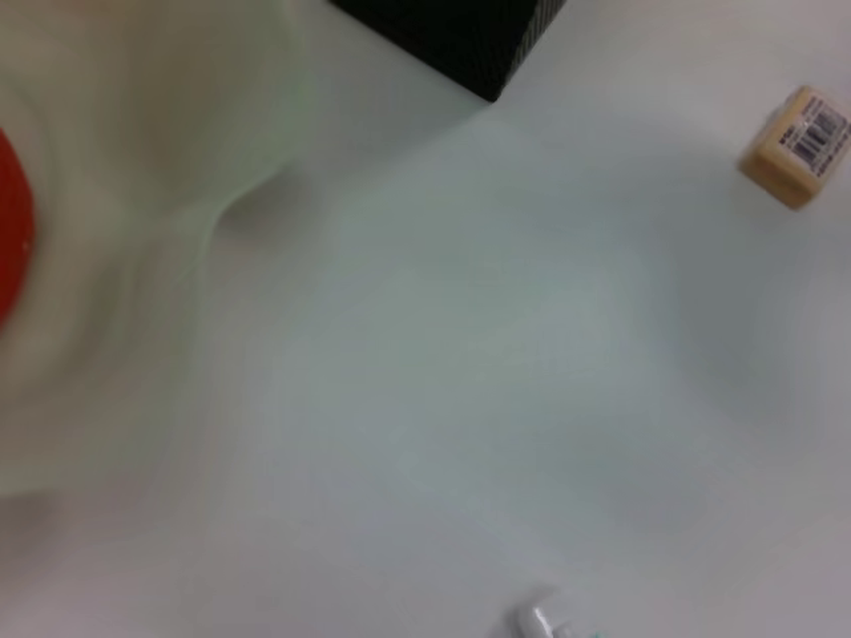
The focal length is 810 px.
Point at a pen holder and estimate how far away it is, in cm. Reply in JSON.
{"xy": [464, 40], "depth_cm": 22.7}
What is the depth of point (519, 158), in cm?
23.8
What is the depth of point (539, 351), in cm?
21.9
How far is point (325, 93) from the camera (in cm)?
23.6
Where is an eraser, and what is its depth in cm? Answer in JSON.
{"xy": [797, 129], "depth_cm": 24.2}
